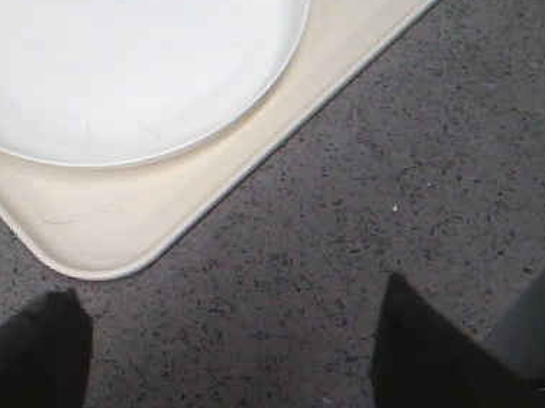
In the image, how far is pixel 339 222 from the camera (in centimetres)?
29.3

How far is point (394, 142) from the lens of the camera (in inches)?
12.12

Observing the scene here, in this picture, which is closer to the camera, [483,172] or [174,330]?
[174,330]

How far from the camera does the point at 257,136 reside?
1.009ft

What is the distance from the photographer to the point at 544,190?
0.299 metres

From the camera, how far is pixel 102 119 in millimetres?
309

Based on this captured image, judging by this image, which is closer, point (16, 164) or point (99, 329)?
point (99, 329)

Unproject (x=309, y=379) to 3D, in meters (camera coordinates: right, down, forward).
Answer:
(0.014, 0.065, 0.268)

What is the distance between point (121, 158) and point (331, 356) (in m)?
0.119

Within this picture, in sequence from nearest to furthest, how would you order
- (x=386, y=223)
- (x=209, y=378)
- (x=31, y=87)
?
(x=209, y=378) → (x=386, y=223) → (x=31, y=87)

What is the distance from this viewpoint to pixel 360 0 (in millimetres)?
337

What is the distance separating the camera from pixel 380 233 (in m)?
0.291

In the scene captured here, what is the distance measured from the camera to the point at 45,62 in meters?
0.320

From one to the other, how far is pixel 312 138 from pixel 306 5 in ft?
0.204

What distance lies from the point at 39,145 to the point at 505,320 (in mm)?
202

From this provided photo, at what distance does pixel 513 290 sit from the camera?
282 mm

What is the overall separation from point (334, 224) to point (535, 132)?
96 mm

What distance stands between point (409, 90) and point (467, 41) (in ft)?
0.125

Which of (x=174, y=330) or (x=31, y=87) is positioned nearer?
(x=174, y=330)

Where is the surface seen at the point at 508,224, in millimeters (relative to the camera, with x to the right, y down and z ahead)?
(94, 8, 293)

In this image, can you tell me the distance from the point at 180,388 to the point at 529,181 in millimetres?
164

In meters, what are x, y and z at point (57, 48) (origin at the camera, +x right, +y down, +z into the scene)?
(-0.100, -0.072, 0.323)

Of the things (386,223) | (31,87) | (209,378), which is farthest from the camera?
(31,87)
